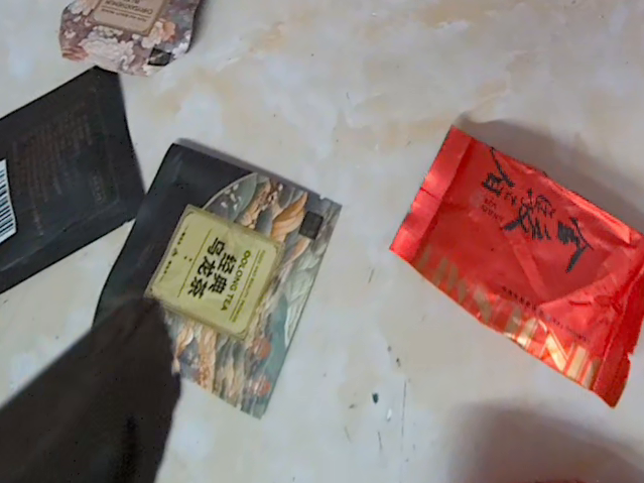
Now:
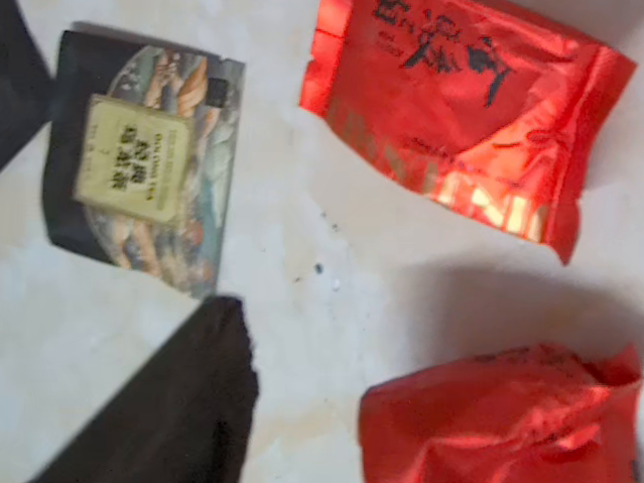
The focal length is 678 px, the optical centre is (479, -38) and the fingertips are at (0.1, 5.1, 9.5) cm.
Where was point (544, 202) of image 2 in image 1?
[598, 355]
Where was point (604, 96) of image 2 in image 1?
out of view
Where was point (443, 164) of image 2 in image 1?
[527, 311]
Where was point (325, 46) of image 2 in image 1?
[424, 203]
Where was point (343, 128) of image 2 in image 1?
[432, 272]
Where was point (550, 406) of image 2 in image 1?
out of view
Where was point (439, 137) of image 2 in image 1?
[525, 289]
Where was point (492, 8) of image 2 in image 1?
[579, 198]
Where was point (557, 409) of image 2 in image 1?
out of view
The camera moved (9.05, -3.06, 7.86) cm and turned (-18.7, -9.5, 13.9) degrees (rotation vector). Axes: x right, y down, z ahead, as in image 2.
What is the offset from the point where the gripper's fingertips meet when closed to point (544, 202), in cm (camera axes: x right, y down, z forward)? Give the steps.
Match in image 1: (598, 355)
Lens distortion: small
With the camera's turn undone = (598, 355) rotated by (18.7, 9.5, -13.9) degrees = (758, 63)
Shift in x = 758 - 544 = 214 px
Pixels from centre = 758 - 479 = 279 px
Depth = (focal length * move right - pixels from centre * move ahead) / shift = (678 * 9.05 - 279 * 7.86) / 214 = (6135.9 - 2192.94) / 214 = 3942.96 / 214 = 18.4 cm
Right of the camera ≈ 1.8 cm
Down from the camera ≈ 6.1 cm
From the fingertips = (right, down, depth) - fingertips = (1.8, 6.1, 18.4) - (0.1, 5.1, 9.5) = (1.7, 1.0, 8.9) cm
Between the fingers? no
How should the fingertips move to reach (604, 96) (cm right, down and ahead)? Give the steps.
Match in image 1: out of view, so can't triangulate
Estimated depth ≈ 17.6 cm
Right of the camera ≈ 3.2 cm
Down from the camera ≈ 3.2 cm
From the fingertips = (right, down, depth) - fingertips = (3.2, 3.2, 17.6) - (0.1, 5.1, 9.5) = (3.1, -1.9, 8.1) cm
Between the fingers? no
